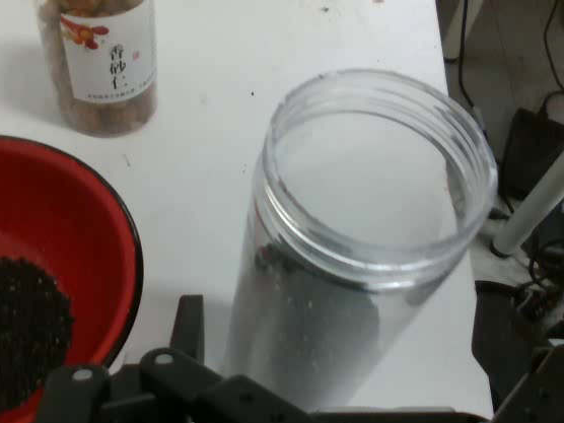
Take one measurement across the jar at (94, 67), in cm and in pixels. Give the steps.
Physical span: about 5.9 cm
Endpoints: (50, 67), (155, 67)
Span in pixels = 155 - 50 = 105 px
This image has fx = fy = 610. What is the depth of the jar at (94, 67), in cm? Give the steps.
Depth = focal length * physical span / span in pixels = 610 * 5.9 / 105 = 34.3 cm
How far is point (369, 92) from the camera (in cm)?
17.4
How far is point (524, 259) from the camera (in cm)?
102.0
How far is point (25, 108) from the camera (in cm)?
39.2
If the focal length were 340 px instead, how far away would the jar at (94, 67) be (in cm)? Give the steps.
Depth = focal length * physical span / span in pixels = 340 * 5.9 / 105 = 19.1 cm
